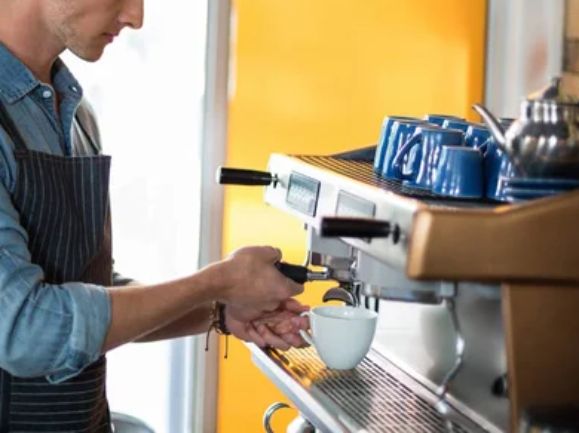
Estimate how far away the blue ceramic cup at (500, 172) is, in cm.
148.7
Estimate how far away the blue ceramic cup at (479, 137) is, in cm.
162.4
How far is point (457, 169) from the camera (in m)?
1.47
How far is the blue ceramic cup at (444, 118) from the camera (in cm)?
189.7
